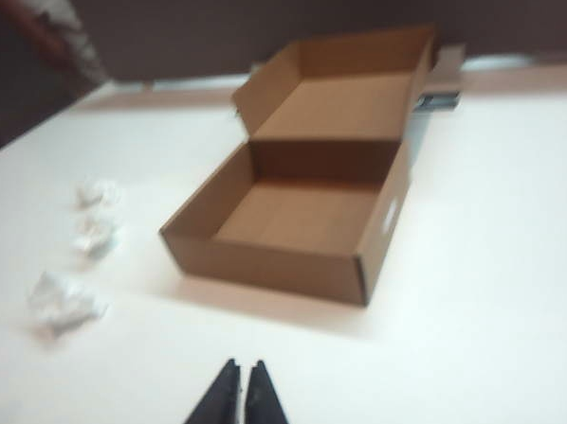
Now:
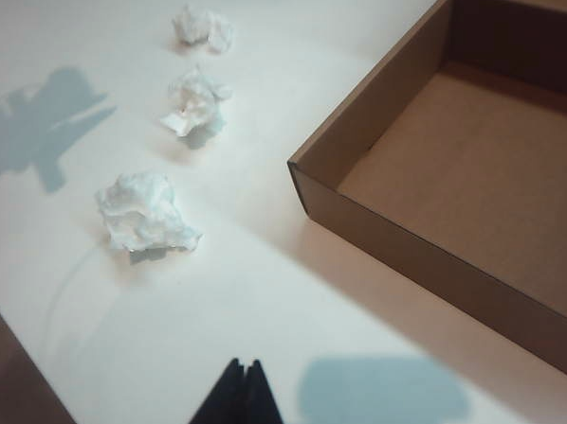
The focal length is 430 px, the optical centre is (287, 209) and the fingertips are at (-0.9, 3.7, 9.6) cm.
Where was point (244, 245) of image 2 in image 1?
[140, 302]
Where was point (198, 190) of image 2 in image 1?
[103, 282]
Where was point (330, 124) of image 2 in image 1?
[186, 206]
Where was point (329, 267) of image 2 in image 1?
[201, 295]
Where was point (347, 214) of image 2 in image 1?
[210, 254]
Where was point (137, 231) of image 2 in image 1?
[58, 307]
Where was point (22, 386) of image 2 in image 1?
out of view
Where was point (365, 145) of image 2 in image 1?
[214, 227]
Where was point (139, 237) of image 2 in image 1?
[60, 310]
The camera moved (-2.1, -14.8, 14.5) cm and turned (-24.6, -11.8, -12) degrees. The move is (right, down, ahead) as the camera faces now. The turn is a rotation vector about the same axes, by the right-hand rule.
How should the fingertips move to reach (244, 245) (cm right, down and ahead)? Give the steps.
In image 1: (140, 302)
Lens distortion: small
Corrected for the turn = (140, 302) rotated by (24.6, 11.8, 12) degrees = (237, 93)
Disparity in y = 93 − 245 = -152 px
Pixels from centre = 93 − 209 = -116 px
Depth = (focal length × move down − pixels from centre × move ahead) / disparity = (430 × (-14.8) − (-116) × 14.5) / (-152) = (-6364 − (-1682)) / (-152) = -4682 / (-152) = 30.8 cm
Right of the camera = (x − centre x) × depth / focal length = (244 − 287) × 30.8 / 430 = -3.1 cm
Down from the camera = (y − centre y) × depth / focal length = (245 − 209) × 30.8 / 430 = 2.6 cm
Offset = (right, down, depth) − fingertips = (-3.1, 2.6, 30.8) − (-0.9, 3.7, 9.6) = (-2.2, -1.1, 21.2) cm
Is that point where the fingertips would close? no
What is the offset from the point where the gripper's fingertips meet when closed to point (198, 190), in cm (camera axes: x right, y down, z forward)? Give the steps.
In image 1: (103, 282)
Lens distortion: small
Corrected for the turn = (103, 282) rotated by (24.6, 11.8, 12) degrees = (205, 66)
Disparity in y = 66 − 190 = -124 px
Pixels from centre = 66 − 209 = -143 px
Depth = (focal length × move down − pixels from centre × move ahead) / disparity = (430 × (-14.8) − (-143) × 14.5) / (-124) = (-6364 − (-2073.5)) / (-124) = -4290.5 / (-124) = 34.6 cm
Right of the camera = (x − centre x) × depth / focal length = (198 − 287) × 34.6 / 430 = -7.2 cm
Down from the camera = (y − centre y) × depth / focal length = (190 − 209) × 34.6 / 430 = -1.5 cm
Offset = (right, down, depth) − fingertips = (-7.2, -1.5, 34.6) − (-0.9, 3.7, 9.6) = (-6.3, -5.2, 25.0) cm
Is that point where the fingertips would close? no
